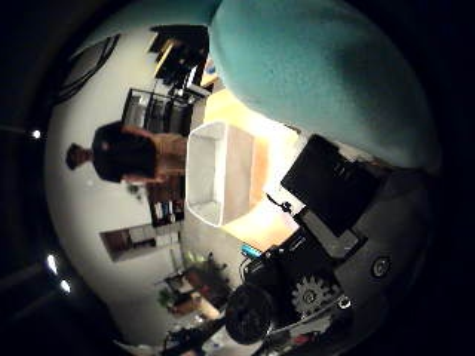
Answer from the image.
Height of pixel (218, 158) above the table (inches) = 0.7
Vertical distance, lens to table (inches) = 15.0
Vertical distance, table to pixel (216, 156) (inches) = 0.7
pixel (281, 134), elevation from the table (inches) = 0.0
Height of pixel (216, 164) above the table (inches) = 0.6
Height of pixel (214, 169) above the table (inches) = 0.9
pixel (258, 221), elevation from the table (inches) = 0.0
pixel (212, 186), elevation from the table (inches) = 1.1
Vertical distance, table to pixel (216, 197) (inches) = 0.8
